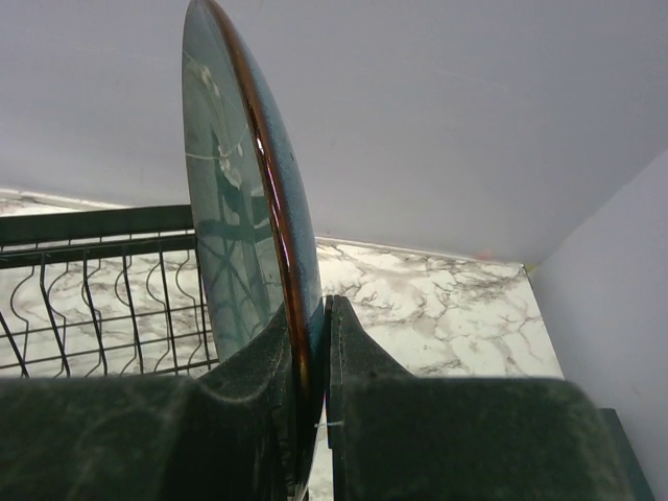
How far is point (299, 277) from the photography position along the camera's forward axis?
0.105 metres

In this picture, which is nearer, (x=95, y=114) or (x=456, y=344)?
(x=95, y=114)

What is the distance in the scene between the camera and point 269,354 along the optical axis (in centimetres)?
9.2

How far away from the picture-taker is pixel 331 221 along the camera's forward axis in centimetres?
64.6

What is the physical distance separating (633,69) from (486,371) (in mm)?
415

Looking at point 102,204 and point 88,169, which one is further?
point 102,204

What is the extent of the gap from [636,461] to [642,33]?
50.9 centimetres

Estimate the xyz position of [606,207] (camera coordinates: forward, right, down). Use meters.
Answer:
(0.621, 0.414, -0.071)

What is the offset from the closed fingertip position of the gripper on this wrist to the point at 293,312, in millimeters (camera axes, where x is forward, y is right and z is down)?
(-45, -5, -4)

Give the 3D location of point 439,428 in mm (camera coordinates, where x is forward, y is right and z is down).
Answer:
(31, 8, 13)

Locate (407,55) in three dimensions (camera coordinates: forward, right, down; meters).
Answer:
(0.438, 0.076, -0.213)

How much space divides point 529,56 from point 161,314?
1.720 ft

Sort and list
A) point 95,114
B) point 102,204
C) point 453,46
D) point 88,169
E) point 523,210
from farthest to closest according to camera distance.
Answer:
1. point 523,210
2. point 102,204
3. point 88,169
4. point 95,114
5. point 453,46

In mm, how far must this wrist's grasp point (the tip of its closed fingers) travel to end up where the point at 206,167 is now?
133

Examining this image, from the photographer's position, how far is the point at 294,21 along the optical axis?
0.407 m

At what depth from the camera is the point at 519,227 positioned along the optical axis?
26.27 inches

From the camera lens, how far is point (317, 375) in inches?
4.27

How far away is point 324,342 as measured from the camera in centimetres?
11.5

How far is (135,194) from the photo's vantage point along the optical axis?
0.587m

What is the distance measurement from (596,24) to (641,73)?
3.74 inches

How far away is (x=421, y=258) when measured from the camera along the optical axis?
686mm

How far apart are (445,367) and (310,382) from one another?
0.509 metres

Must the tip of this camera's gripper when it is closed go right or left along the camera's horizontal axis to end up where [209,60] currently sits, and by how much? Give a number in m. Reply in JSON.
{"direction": "left", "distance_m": 0.051}

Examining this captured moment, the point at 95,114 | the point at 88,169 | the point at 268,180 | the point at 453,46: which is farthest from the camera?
the point at 88,169

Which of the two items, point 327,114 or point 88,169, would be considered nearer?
point 327,114

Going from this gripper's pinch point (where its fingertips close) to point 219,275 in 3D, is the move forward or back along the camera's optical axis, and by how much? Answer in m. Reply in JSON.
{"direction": "forward", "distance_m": 0.107}

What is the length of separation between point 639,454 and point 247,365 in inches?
25.47
